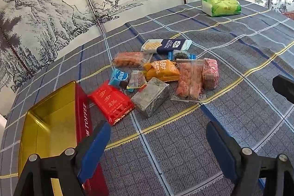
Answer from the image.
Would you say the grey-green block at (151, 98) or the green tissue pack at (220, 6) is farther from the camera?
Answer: The farther one is the green tissue pack.
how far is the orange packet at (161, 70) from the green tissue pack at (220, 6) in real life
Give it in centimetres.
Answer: It comes to 37.5 centimetres.
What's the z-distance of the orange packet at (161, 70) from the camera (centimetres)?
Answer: Roughly 26.0 centimetres from the viewpoint.
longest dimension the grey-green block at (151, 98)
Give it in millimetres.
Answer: Estimated 63 millimetres.
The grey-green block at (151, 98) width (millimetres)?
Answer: Around 39 millimetres, I'd say.
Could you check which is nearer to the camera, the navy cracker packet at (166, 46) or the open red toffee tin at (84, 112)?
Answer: The open red toffee tin, I think.
